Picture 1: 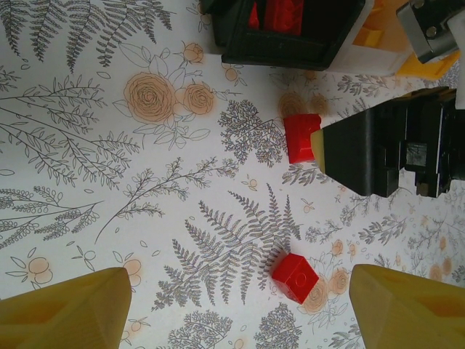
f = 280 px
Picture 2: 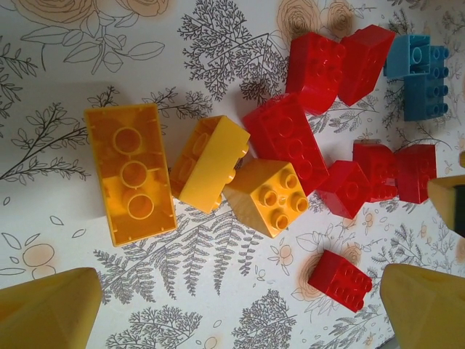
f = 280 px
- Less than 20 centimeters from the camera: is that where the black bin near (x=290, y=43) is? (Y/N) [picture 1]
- N
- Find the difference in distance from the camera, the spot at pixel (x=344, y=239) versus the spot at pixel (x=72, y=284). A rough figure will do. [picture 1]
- It's 25 centimeters farther away.
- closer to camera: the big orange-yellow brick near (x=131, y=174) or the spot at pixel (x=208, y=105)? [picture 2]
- Should be the big orange-yellow brick near (x=131, y=174).
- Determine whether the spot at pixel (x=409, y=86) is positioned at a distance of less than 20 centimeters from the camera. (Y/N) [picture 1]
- N
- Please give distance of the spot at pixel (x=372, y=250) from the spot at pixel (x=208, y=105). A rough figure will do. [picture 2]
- Straight line: 21 centimeters.
